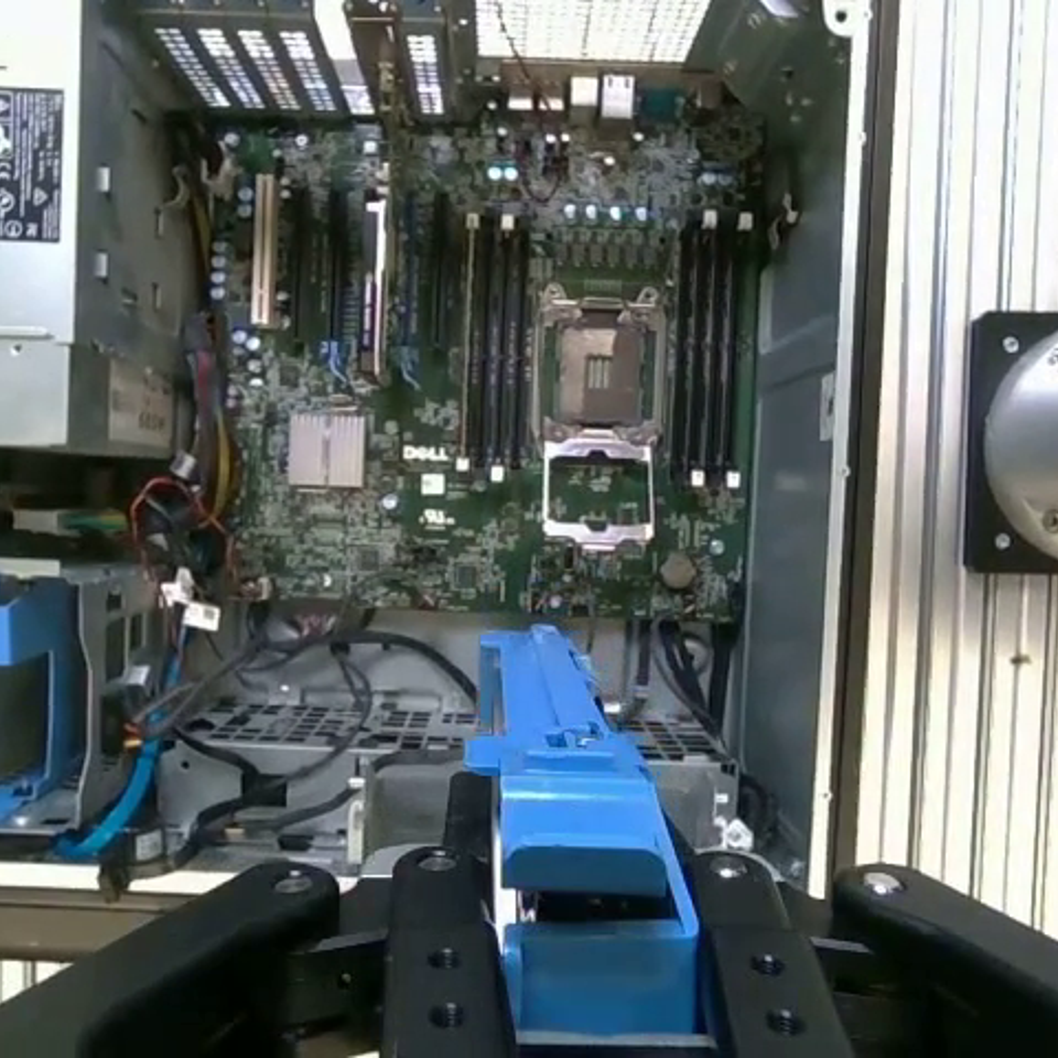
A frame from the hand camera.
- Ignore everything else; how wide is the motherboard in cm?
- 30.7 cm
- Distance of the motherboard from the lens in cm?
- 51.3 cm
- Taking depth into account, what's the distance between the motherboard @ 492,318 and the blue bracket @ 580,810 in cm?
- 43.5 cm
